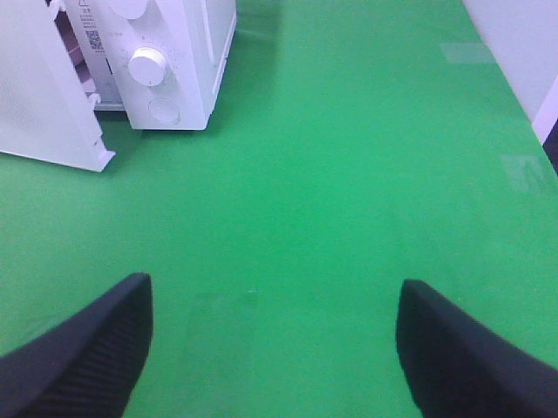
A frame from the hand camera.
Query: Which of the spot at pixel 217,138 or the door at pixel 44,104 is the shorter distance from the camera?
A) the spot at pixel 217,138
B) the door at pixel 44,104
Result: B)
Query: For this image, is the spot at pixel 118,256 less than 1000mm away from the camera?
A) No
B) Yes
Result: B)
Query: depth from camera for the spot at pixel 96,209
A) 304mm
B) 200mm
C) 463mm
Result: C)
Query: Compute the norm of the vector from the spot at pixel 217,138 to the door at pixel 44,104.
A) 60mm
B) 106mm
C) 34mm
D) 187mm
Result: D)
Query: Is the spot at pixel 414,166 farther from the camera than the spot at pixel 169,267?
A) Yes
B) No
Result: A)
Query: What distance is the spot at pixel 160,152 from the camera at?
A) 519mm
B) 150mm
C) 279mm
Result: A)
